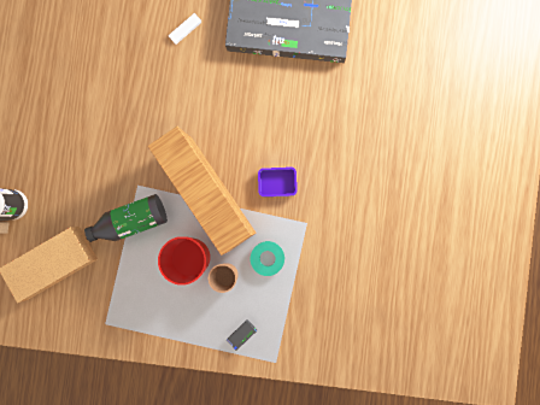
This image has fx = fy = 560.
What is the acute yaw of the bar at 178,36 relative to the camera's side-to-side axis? About 41 deg
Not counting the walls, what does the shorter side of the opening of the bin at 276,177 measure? About 4.9 cm
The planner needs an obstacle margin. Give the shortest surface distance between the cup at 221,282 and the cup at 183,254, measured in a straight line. About 0.9 cm
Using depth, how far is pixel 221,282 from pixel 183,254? About 9.4 cm
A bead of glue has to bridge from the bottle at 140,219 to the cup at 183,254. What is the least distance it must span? About 4.2 cm
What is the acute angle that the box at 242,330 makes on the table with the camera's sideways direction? About 43 deg
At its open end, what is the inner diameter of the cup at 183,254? About 8.4 cm
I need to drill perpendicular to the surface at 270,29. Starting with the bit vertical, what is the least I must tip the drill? About 0 deg
